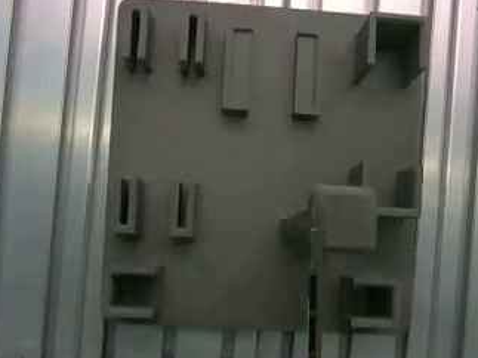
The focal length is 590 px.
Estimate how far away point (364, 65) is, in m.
0.370
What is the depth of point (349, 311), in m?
0.373
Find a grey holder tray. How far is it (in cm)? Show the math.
Location: (250, 108)
Opposite edges: (255, 328), (275, 9)
Size in the image = √((275 − 255)² + (328 − 9)²) = 320 px
Actual size ≈ 21.4 cm
Depth = focal length × actual size / size in the image = 590 × 21.4 / 320 = 39.5 cm
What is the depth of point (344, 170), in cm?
39.5
